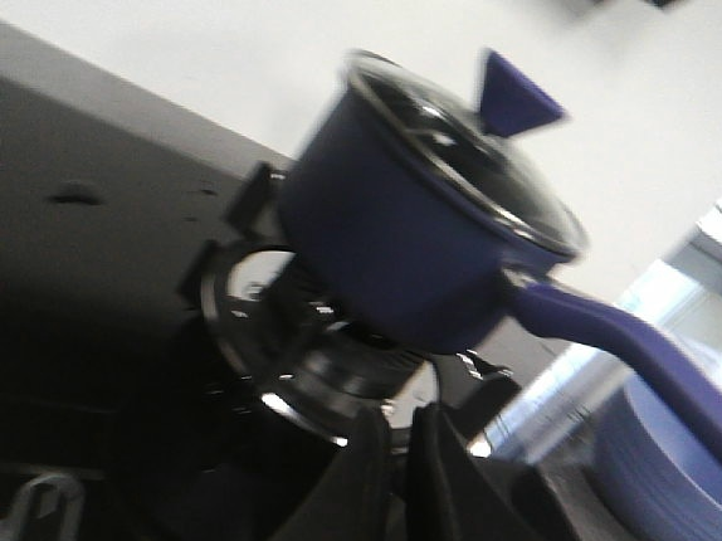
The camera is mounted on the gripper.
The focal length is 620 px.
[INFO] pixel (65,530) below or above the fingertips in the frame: below
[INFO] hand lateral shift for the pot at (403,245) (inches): right by 0.1
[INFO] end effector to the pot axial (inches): 7.0
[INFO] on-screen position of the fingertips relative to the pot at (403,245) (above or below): below
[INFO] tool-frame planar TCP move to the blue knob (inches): right by 2.4, up by 1.8
